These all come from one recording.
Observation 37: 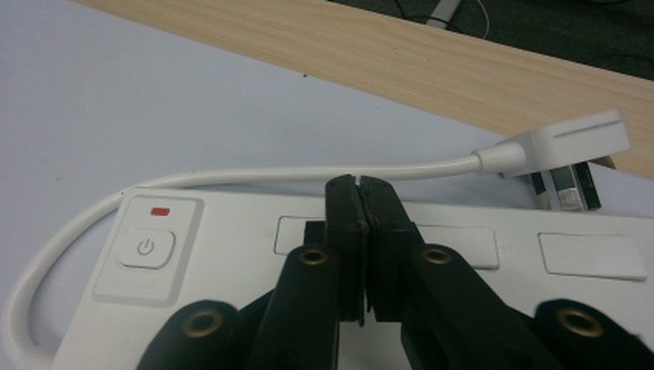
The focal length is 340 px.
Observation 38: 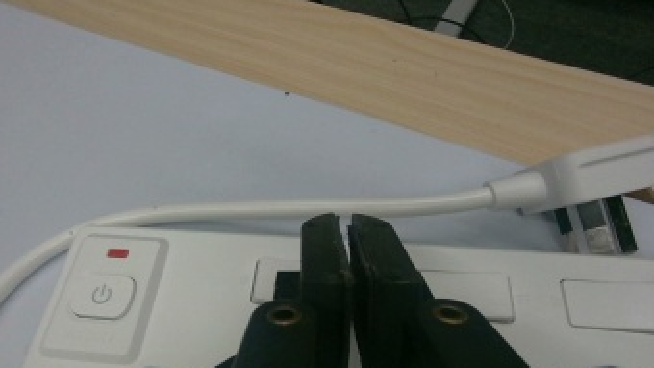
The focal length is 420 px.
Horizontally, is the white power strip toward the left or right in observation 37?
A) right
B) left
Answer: B
